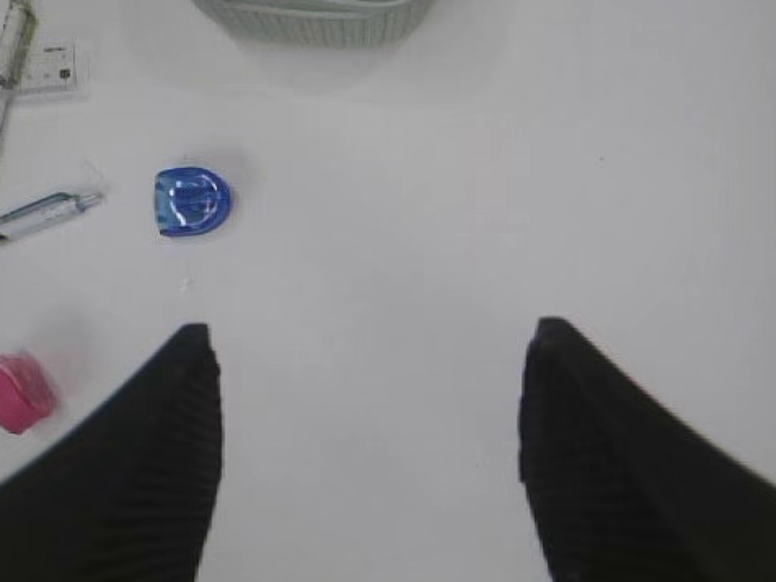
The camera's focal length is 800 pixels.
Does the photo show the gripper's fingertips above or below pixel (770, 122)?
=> Below.
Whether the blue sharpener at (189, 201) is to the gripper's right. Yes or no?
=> No.
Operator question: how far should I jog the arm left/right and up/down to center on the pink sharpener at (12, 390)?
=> 6.8 inches left and 7.4 inches down.
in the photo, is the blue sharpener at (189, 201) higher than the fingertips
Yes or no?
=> Yes.
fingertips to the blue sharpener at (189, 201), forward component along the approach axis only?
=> Approximately 11.6 inches.
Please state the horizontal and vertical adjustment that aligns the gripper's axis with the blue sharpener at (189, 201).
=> 3.6 inches left and 4.7 inches down.
